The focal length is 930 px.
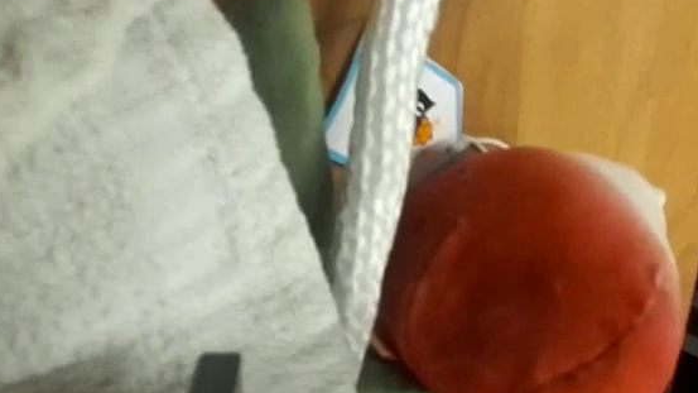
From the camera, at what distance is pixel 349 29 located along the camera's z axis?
0.713ft

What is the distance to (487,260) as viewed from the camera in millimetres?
194

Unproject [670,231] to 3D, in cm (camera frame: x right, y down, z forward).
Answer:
(13.2, 1.5, 38.6)

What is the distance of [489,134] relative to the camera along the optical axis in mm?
271

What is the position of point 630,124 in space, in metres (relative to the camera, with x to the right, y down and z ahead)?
(0.098, -0.025, 0.328)

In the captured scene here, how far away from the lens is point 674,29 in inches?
12.78

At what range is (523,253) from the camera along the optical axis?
0.630 ft

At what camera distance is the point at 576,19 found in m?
0.280

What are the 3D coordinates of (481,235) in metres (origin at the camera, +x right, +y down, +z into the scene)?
(0.028, 0.008, 0.196)

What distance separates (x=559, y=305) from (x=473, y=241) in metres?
0.022

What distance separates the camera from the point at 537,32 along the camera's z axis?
269 mm

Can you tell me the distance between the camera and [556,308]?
189mm

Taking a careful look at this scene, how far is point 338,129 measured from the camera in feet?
0.719
